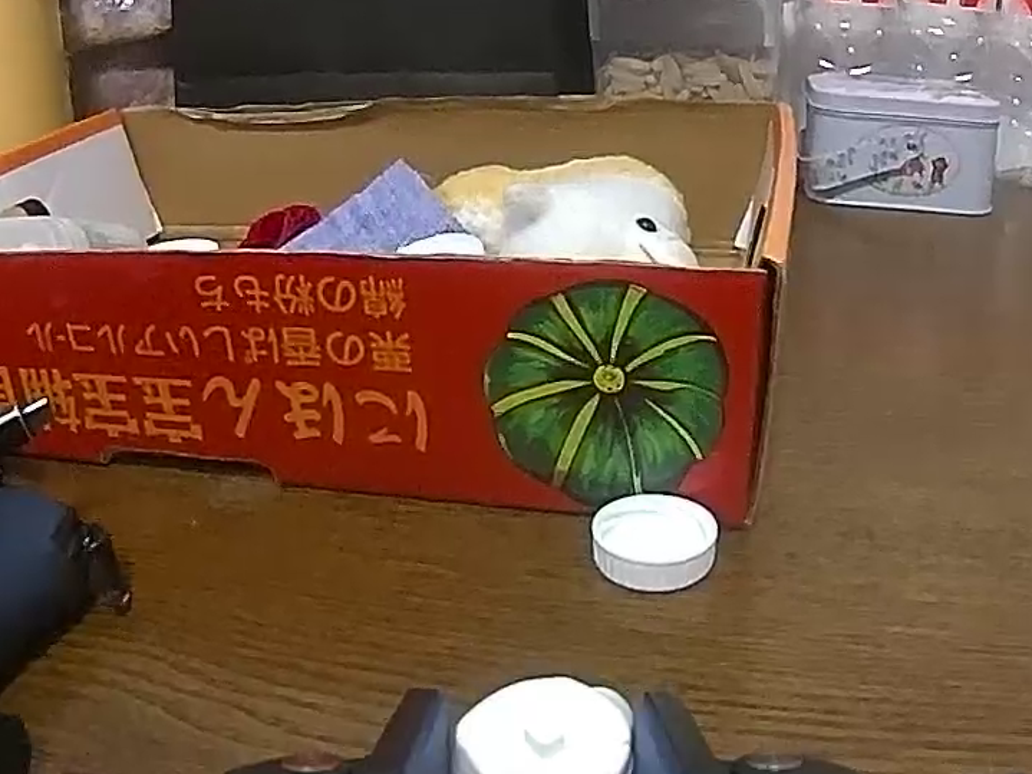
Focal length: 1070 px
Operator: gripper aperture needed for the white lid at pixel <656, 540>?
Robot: 2.9 centimetres.
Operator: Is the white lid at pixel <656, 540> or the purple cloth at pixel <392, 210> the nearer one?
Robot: The white lid.
